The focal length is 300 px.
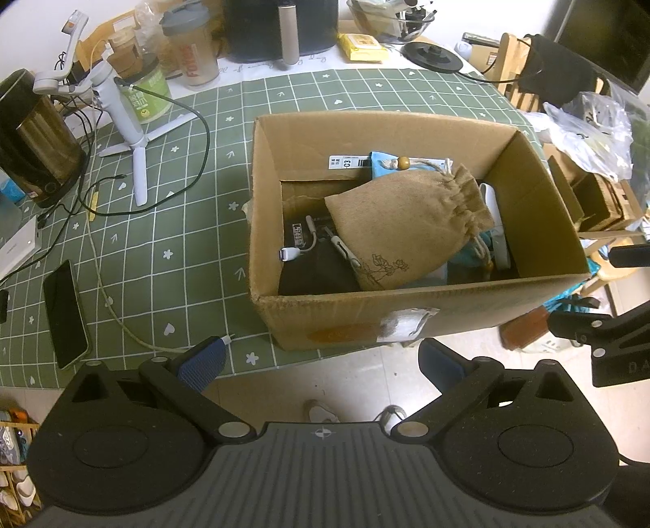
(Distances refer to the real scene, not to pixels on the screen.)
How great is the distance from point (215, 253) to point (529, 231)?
357 mm

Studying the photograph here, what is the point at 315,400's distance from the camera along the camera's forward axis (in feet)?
3.187

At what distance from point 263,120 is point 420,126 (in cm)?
13.9

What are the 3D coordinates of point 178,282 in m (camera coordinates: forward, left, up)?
(0.344, 0.177, -0.015)

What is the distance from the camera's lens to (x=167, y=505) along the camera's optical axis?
0.034 m

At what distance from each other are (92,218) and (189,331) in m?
0.275

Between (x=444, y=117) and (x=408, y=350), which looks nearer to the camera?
(x=444, y=117)

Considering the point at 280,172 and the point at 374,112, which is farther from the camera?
the point at 280,172

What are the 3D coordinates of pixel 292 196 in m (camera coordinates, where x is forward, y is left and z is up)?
(0.301, 0.031, 0.076)

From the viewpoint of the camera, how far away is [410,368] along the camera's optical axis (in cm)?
101.9

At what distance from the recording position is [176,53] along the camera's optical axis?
40.8cm

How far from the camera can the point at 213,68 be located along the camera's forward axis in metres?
0.478

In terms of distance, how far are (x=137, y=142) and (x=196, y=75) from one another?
0.196 meters

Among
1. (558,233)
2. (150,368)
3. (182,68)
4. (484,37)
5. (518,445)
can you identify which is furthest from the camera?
(484,37)

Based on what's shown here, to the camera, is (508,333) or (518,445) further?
(508,333)

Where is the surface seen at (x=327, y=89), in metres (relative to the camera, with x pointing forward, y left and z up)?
(0.494, -0.009, 0.340)

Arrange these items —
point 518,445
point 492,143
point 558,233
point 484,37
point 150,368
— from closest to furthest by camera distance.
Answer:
1. point 518,445
2. point 150,368
3. point 558,233
4. point 492,143
5. point 484,37

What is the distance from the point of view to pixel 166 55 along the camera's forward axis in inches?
19.56

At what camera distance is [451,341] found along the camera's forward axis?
1.060 metres

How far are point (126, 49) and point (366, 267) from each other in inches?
20.70

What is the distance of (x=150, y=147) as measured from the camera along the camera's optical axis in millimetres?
437

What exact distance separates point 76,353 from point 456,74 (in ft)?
2.966

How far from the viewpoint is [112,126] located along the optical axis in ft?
1.554
